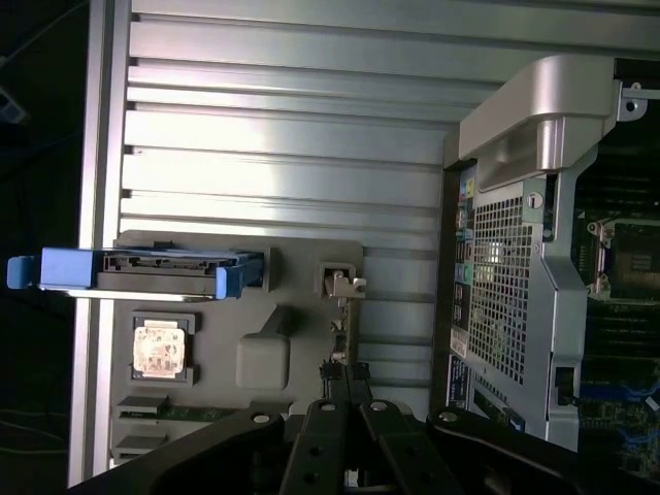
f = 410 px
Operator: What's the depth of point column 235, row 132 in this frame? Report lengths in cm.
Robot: 36.7
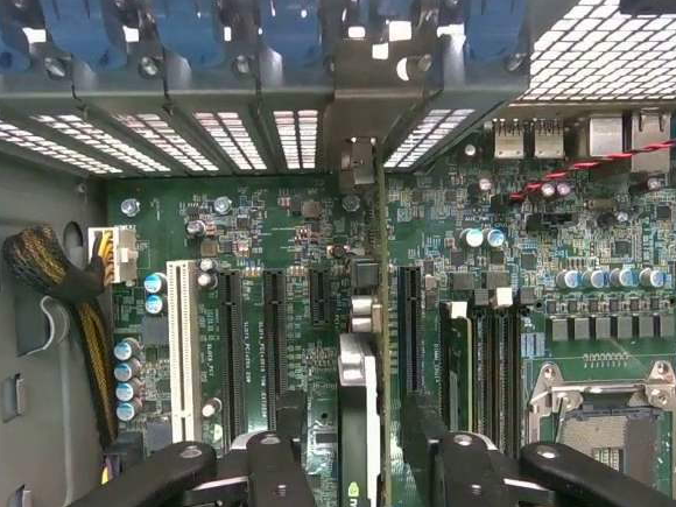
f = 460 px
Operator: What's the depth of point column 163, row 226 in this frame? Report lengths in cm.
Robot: 20.8
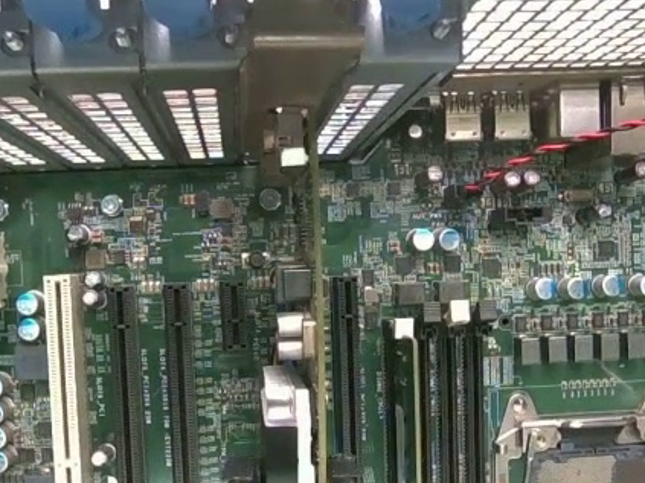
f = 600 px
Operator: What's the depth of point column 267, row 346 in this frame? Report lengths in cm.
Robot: 22.2
